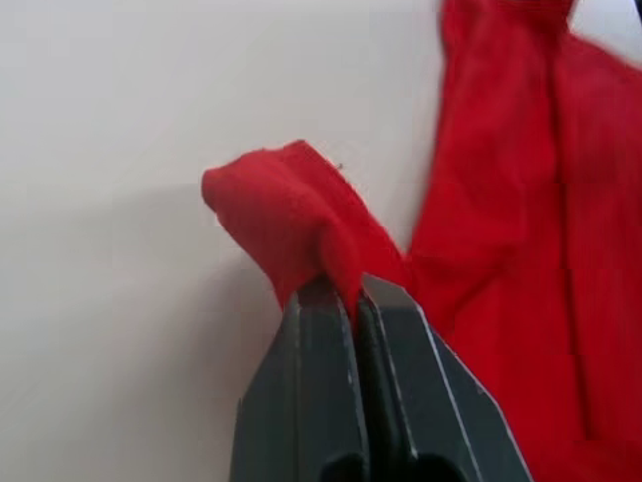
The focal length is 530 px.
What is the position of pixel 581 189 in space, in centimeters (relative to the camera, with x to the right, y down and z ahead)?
(10.9, -2.2, 22.9)

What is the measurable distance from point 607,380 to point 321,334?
0.14 meters

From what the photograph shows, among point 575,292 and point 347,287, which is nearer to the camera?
point 347,287

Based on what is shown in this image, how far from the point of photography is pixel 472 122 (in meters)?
0.23

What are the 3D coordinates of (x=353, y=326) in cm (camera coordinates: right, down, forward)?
(0.4, 1.2, 7.3)

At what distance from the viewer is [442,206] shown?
18.8 cm

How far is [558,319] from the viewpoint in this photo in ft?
0.59

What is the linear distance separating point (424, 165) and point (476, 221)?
2.9 centimetres

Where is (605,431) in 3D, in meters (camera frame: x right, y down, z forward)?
(0.081, 0.054, 0.153)

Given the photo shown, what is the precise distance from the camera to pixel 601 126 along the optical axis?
26.8 centimetres

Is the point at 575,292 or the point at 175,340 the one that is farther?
the point at 575,292

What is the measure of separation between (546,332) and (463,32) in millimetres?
177

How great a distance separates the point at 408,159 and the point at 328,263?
0.12 metres

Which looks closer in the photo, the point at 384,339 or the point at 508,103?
the point at 384,339

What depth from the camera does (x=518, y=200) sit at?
0.20 meters

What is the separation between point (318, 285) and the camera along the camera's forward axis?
0.08 m

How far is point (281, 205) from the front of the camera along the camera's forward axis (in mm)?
92

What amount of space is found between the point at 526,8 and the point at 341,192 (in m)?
0.27

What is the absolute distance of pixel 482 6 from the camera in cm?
29.9

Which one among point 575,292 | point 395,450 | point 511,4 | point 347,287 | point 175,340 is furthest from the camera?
point 511,4

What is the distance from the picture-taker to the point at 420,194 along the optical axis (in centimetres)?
18.7

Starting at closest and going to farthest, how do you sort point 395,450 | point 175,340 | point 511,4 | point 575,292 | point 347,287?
point 395,450 < point 347,287 < point 175,340 < point 575,292 < point 511,4

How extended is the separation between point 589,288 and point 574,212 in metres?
0.04
